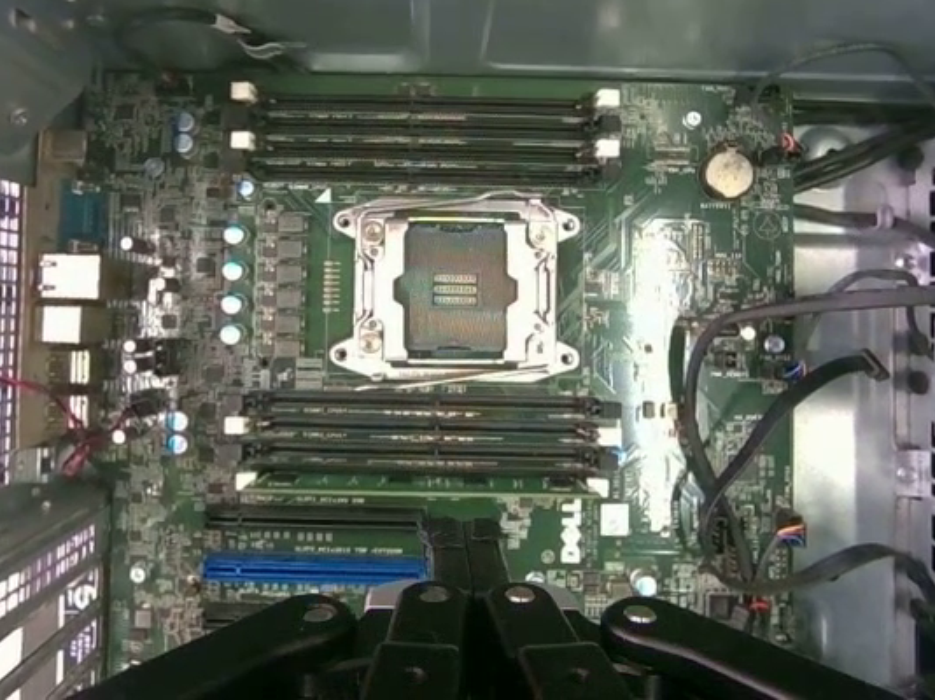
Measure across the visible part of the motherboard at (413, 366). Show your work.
True size ≈ 25.4 cm
Edges: (53, 372), (673, 363)
Size in pixels = √((673 − 53)² + (372 − 363)²) = 620 px
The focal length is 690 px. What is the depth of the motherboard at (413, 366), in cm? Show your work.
Depth = focal length × true size / size in pixels = 690 × 25.4 / 620 = 28.3 cm
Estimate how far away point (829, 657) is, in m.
0.302
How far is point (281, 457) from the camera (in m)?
0.287
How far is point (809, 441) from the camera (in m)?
0.305
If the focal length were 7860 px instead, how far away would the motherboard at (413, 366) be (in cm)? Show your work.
Depth = focal length × true size / size in pixels = 7860 × 25.4 / 620 = 322.0 cm
